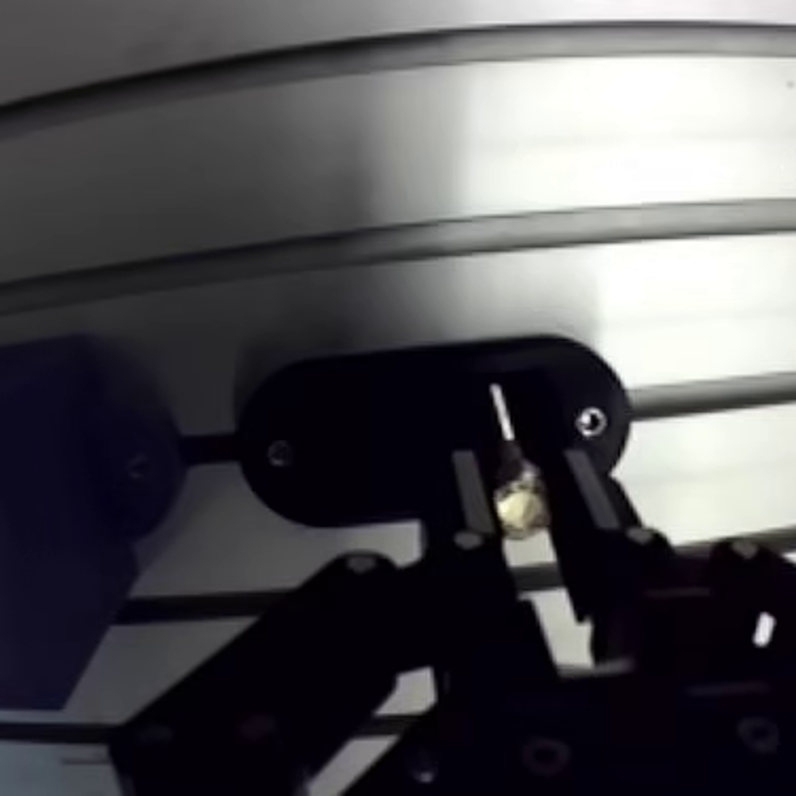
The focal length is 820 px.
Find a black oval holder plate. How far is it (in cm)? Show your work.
Position in the image: (356, 418)
Opposite edges: (241, 451), (628, 411)
Size in pixels = √((628 − 241)² + (451 − 411)²) = 389 px
Actual size ≈ 10.2 cm
Distance from the camera = focal length × actual size ÷ size in pixels = 820 × 10.2 ÷ 389 = 21.5 cm
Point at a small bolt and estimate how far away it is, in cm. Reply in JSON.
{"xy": [589, 418], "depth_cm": 20.6}
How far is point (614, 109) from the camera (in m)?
0.19
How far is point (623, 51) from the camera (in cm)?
19.2
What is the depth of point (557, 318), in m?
0.21
